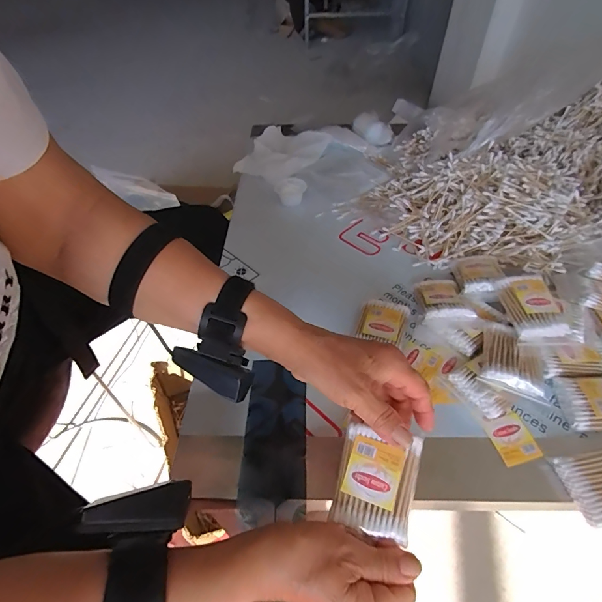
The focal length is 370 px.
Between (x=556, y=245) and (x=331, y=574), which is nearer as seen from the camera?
(x=331, y=574)

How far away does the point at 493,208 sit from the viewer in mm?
501

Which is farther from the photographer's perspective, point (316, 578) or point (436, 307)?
point (436, 307)

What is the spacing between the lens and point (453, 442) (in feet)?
1.188

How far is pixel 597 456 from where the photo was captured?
1.093 ft

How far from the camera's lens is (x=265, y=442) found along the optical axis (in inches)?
14.36

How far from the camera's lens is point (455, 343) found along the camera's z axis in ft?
1.383

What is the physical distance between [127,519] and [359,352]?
0.202 meters

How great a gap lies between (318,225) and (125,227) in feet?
1.158

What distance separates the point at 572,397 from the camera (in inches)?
14.48

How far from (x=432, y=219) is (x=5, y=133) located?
495 mm

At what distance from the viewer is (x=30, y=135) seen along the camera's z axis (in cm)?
22.2

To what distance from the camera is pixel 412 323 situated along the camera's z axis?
456 millimetres

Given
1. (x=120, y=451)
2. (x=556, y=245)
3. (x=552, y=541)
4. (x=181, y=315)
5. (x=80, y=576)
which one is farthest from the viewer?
(x=120, y=451)

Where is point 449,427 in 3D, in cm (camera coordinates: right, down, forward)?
(14.7, 12.4, 36.7)

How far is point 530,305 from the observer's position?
0.401 m

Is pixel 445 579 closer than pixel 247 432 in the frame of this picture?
No

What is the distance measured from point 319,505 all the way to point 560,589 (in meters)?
0.627

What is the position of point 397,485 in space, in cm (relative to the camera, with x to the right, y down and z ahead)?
(7.2, 13.8, 27.9)

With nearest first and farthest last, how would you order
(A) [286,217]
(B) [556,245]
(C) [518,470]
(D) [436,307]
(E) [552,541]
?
(C) [518,470] → (D) [436,307] → (B) [556,245] → (A) [286,217] → (E) [552,541]

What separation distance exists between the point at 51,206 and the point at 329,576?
30.7 centimetres

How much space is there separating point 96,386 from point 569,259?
97.2cm

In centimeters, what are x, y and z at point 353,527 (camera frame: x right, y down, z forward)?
(3.8, 16.6, 27.3)
